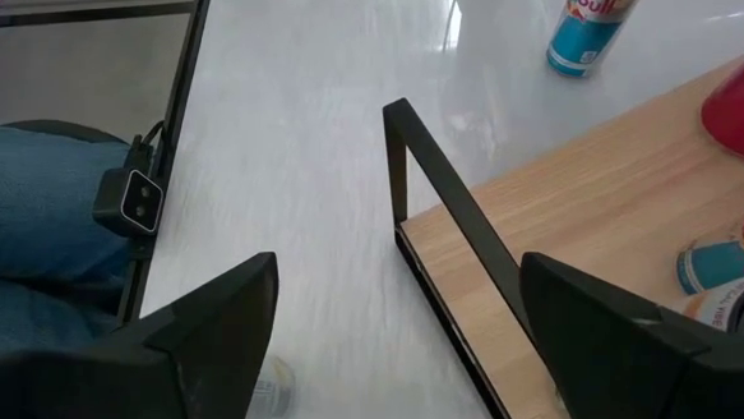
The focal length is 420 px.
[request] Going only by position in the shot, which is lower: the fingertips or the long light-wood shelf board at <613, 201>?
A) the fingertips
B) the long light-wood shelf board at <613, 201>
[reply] A
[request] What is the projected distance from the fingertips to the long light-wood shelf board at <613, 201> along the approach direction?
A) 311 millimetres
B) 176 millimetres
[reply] B
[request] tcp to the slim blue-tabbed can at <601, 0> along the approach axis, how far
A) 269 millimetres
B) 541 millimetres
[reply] A
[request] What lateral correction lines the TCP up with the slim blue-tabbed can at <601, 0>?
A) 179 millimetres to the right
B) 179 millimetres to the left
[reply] A
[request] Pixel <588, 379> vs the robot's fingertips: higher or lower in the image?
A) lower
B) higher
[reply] A
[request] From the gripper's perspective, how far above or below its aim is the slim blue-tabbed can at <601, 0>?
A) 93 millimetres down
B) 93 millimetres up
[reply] B
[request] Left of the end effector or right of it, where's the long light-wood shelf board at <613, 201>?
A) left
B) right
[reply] B
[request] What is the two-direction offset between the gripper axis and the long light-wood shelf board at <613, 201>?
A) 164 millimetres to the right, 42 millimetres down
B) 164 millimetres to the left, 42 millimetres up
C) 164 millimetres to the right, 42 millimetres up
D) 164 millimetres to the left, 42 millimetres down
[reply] A
